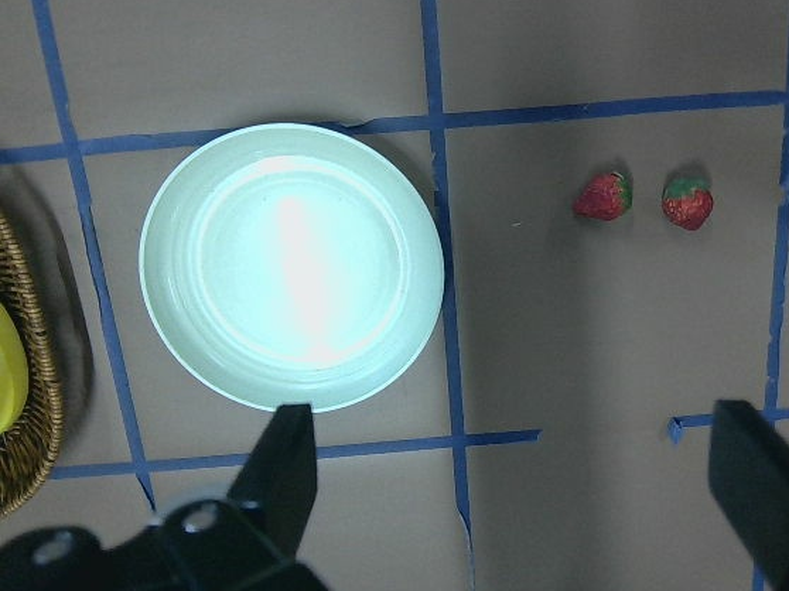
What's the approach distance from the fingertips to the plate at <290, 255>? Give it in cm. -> 29
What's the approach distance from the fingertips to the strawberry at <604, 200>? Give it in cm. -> 28
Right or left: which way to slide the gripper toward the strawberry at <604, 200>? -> right
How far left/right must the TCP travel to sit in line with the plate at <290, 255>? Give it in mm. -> left by 135
